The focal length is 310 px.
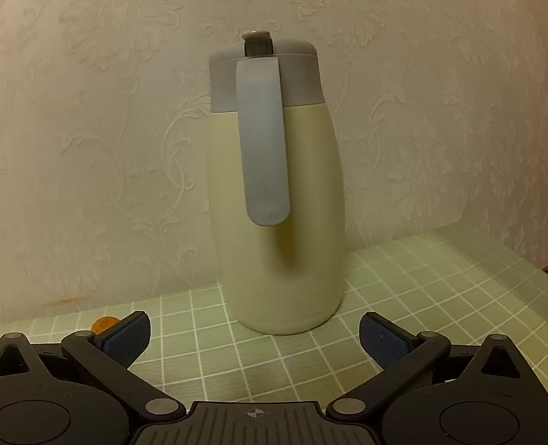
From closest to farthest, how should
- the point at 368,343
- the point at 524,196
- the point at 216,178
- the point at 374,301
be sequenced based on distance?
the point at 368,343, the point at 216,178, the point at 374,301, the point at 524,196

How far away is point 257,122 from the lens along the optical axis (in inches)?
7.57

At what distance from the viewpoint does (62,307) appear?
0.370 meters

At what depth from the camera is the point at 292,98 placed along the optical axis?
0.230 m

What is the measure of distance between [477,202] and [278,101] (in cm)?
52.1

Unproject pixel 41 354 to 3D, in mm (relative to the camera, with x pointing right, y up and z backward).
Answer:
(-67, -38, -68)

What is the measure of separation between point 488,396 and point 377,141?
1.346ft

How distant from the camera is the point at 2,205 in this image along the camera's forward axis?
0.297m

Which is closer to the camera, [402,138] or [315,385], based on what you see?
[315,385]

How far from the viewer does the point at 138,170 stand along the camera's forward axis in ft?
1.131

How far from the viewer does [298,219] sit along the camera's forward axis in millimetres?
257

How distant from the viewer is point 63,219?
0.334 metres

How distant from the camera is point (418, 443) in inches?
1.69

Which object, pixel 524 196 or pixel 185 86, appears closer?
pixel 185 86

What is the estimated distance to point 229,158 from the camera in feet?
0.813

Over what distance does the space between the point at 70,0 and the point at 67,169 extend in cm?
20.7

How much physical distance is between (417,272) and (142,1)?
1.541 feet

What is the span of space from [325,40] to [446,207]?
0.348 m

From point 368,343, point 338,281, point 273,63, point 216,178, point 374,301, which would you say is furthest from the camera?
point 374,301

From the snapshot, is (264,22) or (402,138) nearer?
(264,22)

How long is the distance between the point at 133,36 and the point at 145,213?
0.213m

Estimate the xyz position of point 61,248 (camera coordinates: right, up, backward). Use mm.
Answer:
(-271, -31, -344)

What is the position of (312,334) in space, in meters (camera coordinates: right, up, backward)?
(0.040, -0.113, -0.312)
